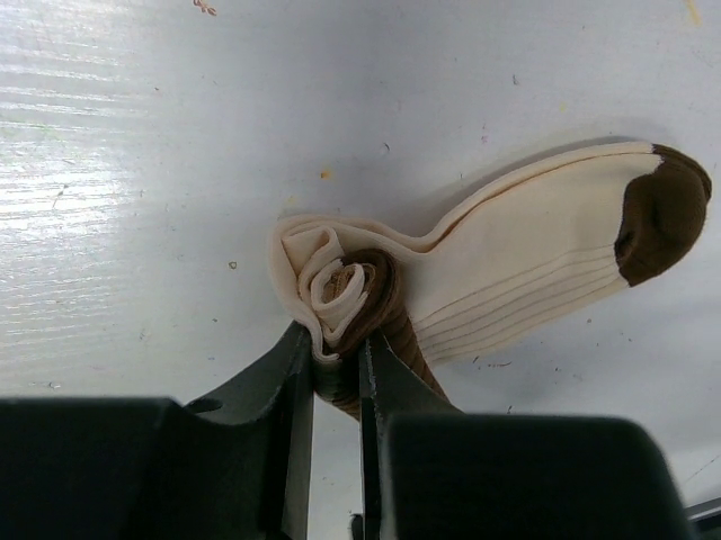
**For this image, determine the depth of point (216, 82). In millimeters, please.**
I'd say 121 mm.

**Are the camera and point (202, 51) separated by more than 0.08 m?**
Yes.

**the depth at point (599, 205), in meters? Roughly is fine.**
The camera is 0.18 m from point (599, 205).

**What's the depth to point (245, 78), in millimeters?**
Maybe 123 mm.

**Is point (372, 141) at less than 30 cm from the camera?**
Yes.

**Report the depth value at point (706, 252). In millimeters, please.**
I'd estimate 223 mm.

